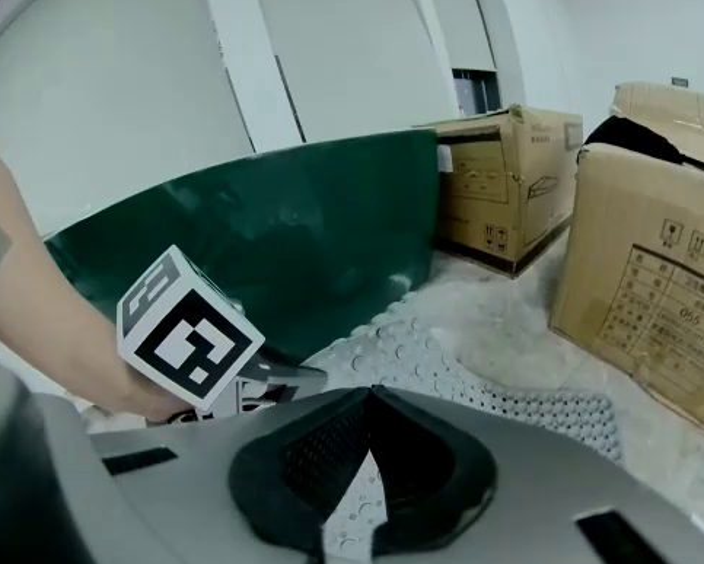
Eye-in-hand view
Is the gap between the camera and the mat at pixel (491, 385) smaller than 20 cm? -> No
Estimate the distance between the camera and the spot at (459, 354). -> Approx. 50.4 cm
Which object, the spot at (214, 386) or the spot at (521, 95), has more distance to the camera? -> The spot at (521, 95)
